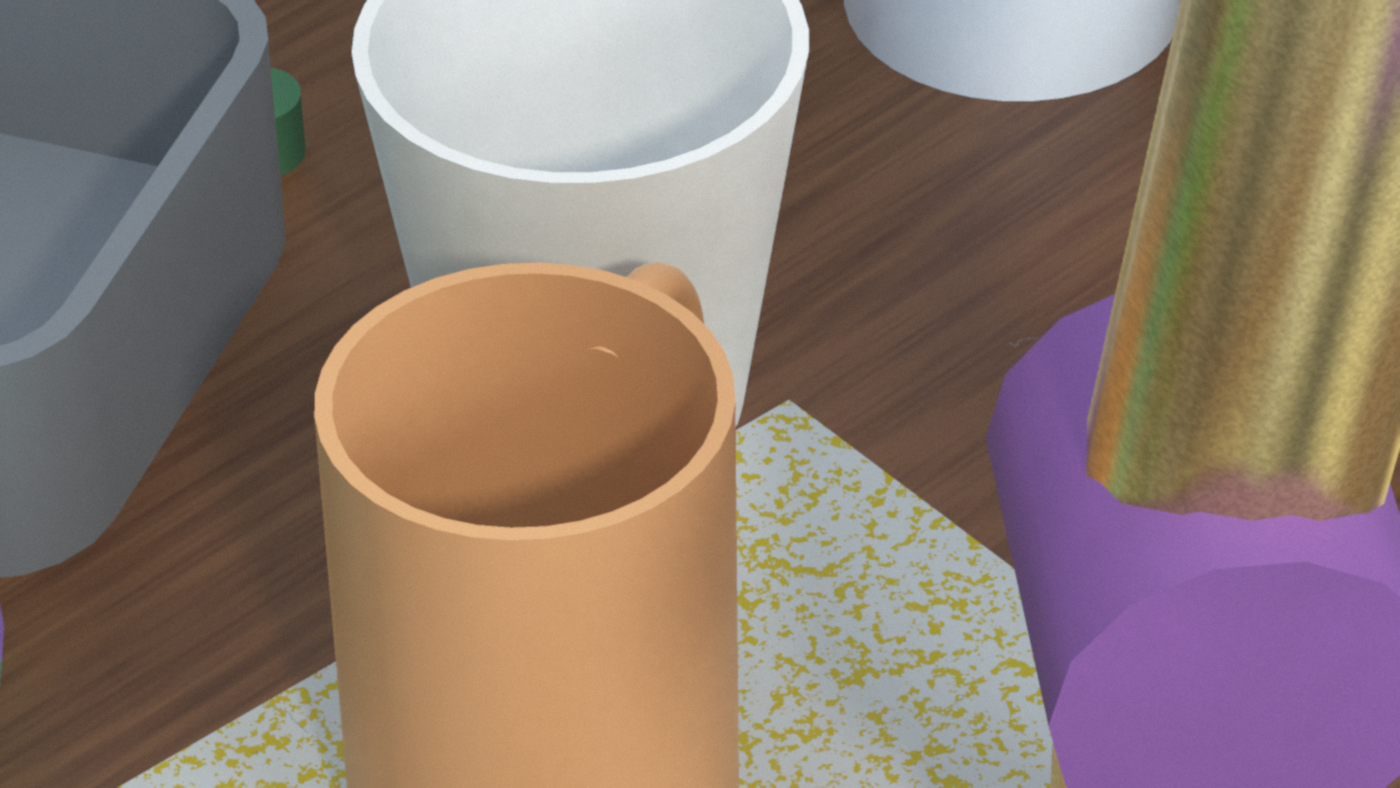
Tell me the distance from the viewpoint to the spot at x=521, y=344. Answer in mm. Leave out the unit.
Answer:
851
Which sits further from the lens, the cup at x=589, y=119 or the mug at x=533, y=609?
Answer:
cup
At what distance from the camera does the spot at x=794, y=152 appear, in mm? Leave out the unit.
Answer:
1027
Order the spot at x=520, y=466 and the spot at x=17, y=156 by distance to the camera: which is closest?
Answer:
spot at x=520, y=466
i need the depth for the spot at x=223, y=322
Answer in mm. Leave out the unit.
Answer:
976
